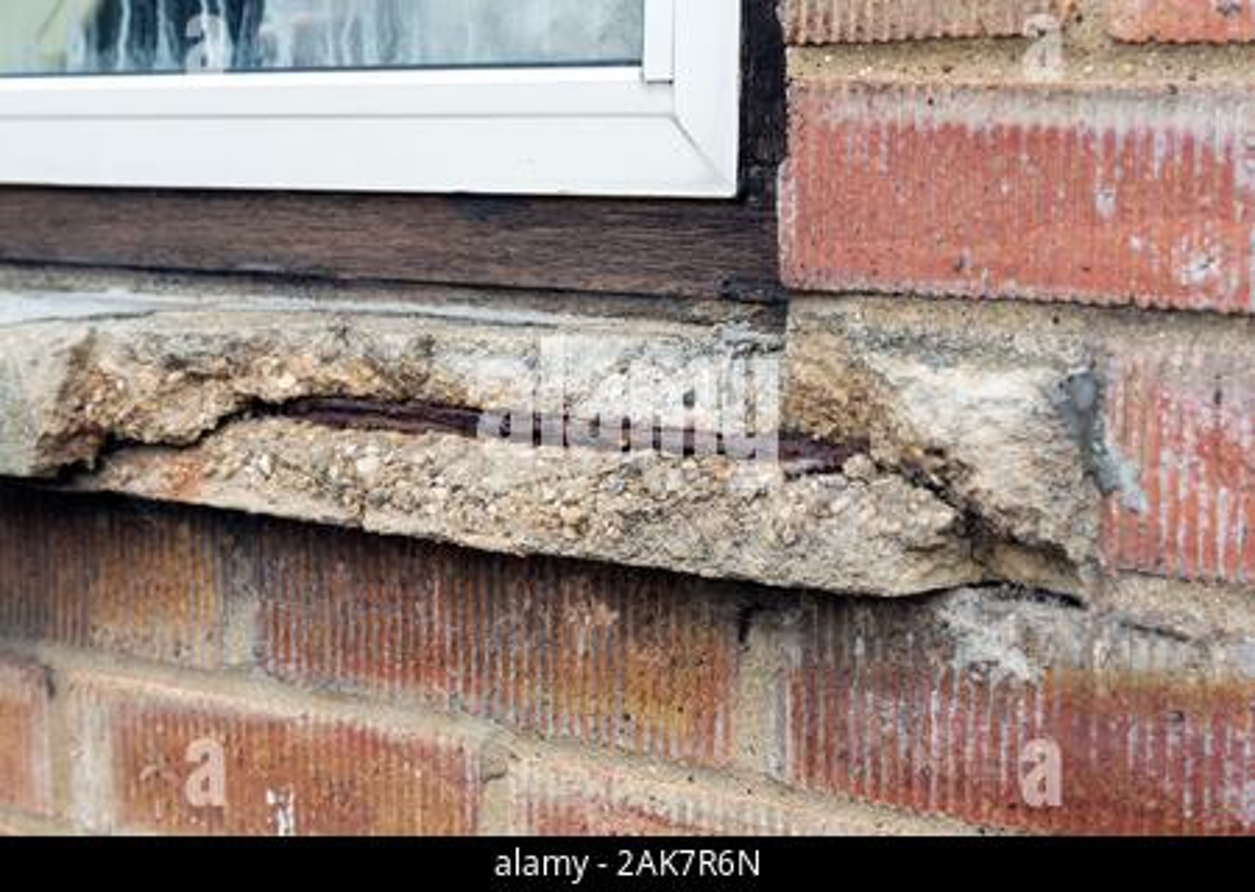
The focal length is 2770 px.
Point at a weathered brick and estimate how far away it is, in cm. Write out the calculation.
Location: (506, 636)
Endpoints: (260, 586), (734, 687)
Size in the image = √((734 − 260)² + (687 − 586)²) = 485 px
True size ≈ 18.5 cm
Distance = focal length × true size ÷ size in the image = 2770 × 18.5 ÷ 485 = 105.7 cm
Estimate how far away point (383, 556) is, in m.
1.075
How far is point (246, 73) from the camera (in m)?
1.113
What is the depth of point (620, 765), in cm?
104.4
